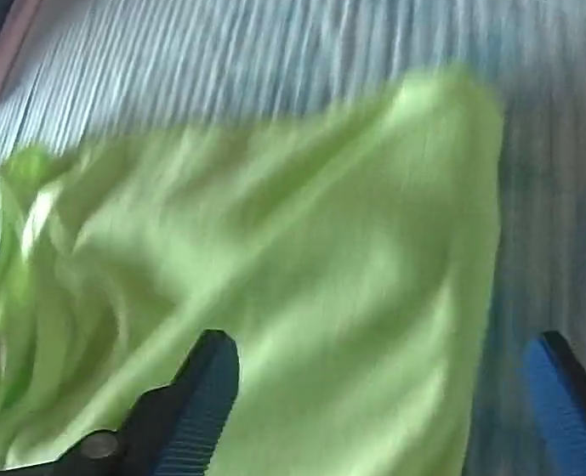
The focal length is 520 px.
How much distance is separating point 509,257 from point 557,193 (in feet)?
0.073

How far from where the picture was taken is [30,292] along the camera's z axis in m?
0.219

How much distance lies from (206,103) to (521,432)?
0.545 feet

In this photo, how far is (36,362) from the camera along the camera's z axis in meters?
0.208

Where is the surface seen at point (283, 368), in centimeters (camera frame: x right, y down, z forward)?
(-0.3, 3.8, 15.1)

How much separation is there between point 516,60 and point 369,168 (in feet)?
0.188

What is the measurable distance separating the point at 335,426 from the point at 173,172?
110mm

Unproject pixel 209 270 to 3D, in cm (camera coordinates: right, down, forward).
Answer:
(-2.8, 1.1, 17.5)

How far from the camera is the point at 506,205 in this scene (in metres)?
0.138

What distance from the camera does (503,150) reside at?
0.462 feet

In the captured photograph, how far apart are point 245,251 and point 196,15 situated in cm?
12.5

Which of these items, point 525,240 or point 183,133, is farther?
point 183,133

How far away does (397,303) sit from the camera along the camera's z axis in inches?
5.31

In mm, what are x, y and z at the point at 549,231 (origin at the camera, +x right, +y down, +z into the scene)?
(68, -1, 130)

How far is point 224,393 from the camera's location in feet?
0.377

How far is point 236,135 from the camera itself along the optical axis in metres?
0.190

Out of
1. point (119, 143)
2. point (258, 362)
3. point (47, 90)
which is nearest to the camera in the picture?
point (258, 362)

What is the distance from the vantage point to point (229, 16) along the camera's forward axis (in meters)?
0.215

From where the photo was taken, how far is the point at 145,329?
18.6cm

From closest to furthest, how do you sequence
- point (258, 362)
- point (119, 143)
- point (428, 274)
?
point (428, 274), point (258, 362), point (119, 143)

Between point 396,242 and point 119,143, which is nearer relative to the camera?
point 396,242

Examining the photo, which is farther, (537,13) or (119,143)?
(119,143)
